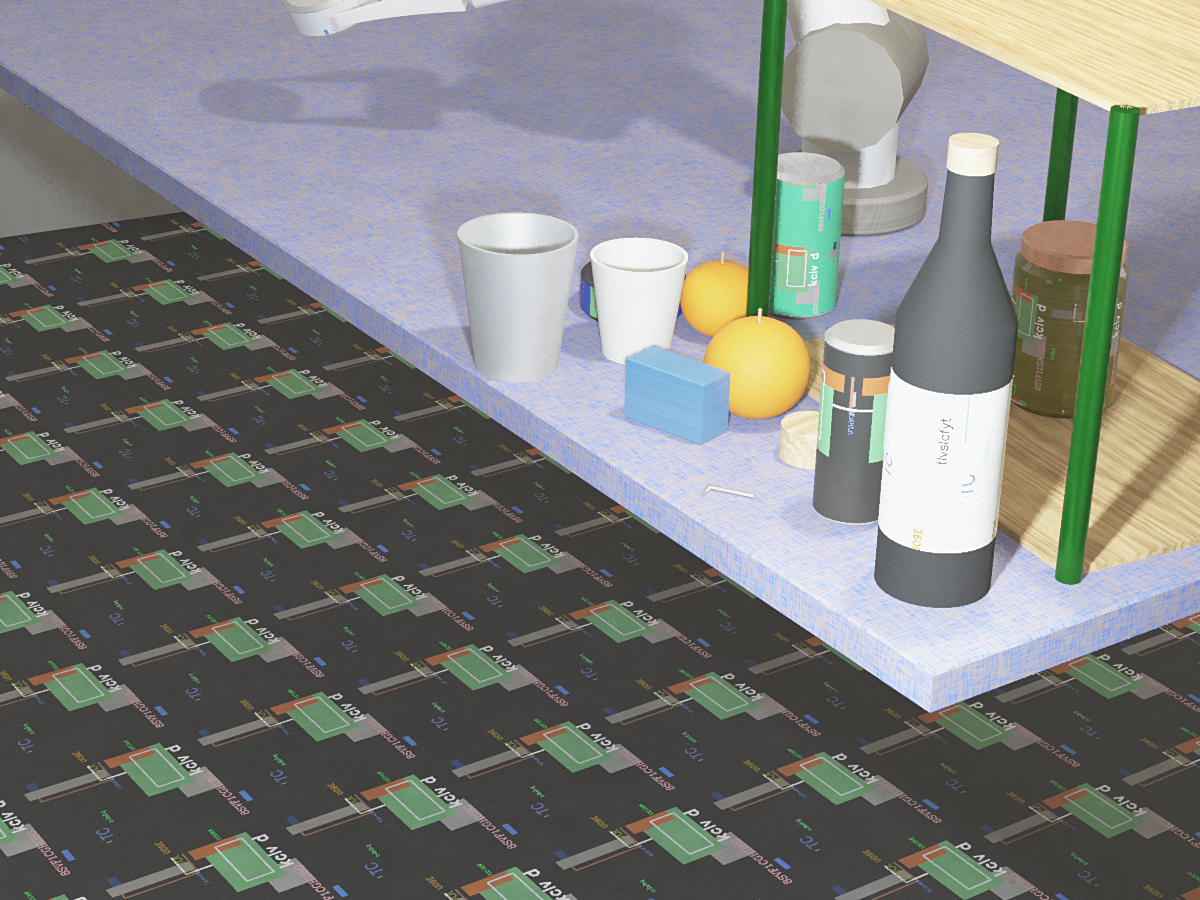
- Checking: how far is the can at (852, 422) from my camera right now?
A: 2.7 ft B: 5.5 ft
- B
- Find the distance between the block at (677, 395) and the camera.
A: 3.0 ft B: 6.0 ft
- B
- Relative to the camera, is the spot at pixel (287, 288) nearer than the cup at (637, 294)?
A: No B: Yes
- A
